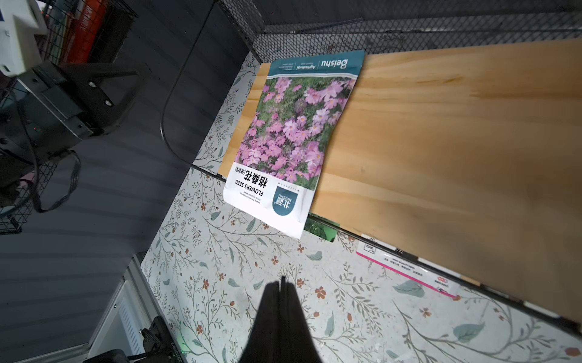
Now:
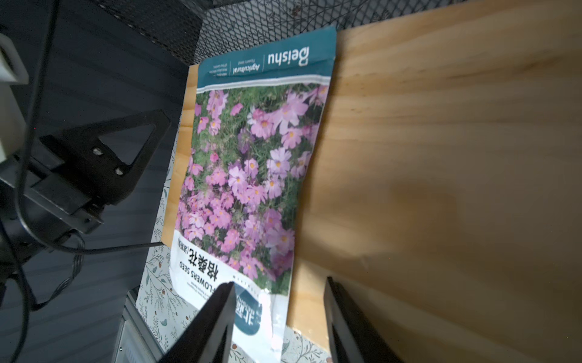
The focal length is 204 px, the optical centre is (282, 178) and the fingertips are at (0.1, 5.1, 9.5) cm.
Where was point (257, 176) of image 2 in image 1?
[304, 125]
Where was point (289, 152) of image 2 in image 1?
[328, 110]
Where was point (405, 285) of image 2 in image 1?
[383, 180]
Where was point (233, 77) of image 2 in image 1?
[296, 71]
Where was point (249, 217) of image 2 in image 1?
[295, 149]
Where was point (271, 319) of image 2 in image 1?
[301, 203]
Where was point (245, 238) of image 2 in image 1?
[290, 160]
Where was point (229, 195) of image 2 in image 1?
[282, 137]
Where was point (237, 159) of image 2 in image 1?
[292, 116]
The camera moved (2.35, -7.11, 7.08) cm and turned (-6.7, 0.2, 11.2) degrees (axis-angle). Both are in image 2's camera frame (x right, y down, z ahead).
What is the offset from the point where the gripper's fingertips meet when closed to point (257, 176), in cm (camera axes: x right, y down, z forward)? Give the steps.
Same point in image 1: (304, 125)
Lens distortion: small
Without the rotation = (304, 125) rotated by (6.7, -0.2, -11.2) degrees = (291, 95)
Disparity in y = 95 - 176 = -81 px
Pixels from centre = 95 - 178 = -83 px
Depth = (focal length * move down - pixels from centre * move ahead) / disparity = (204 * (-7.11) - (-83) * 7.08) / (-81) = (-1450.44 - (-587.64)) / (-81) = -862.8 / (-81) = 10.7 cm
Right of the camera = (x - centre x) * depth / focal length = (257 - 282) * 10.7 / 204 = -1.3 cm
Down from the camera = (y - centre y) * depth / focal length = (176 - 178) * 10.7 / 204 = -0.1 cm
Offset = (right, down, depth) - fingertips = (-1.3, -0.1, 10.7) - (0.1, 5.1, 9.5) = (-1.4, -5.2, 1.2) cm
Is that point where the fingertips would close? no
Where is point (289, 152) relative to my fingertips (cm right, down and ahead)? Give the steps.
Same point in image 1: (328, 110)
Lens distortion: small, but non-square pixels can throw off triangulation
Depth by eye ≈ 10.3 cm
Right of the camera = (x - centre x) * depth / focal length = (289 - 282) * 10.3 / 204 = 0.4 cm
Down from the camera = (y - centre y) * depth / focal length = (152 - 178) * 10.3 / 204 = -1.3 cm
Offset = (right, down, depth) - fingertips = (0.4, -1.3, 10.3) - (0.1, 5.1, 9.5) = (0.3, -6.4, 0.8) cm
Is that point where the fingertips would close? no
